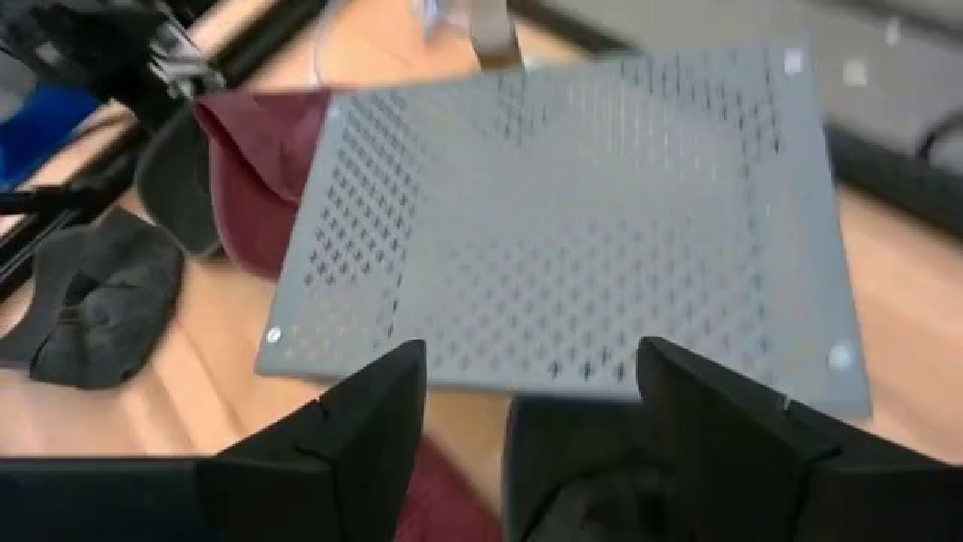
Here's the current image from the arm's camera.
Looking at this picture, how long is the stand? around 31.2 centimetres
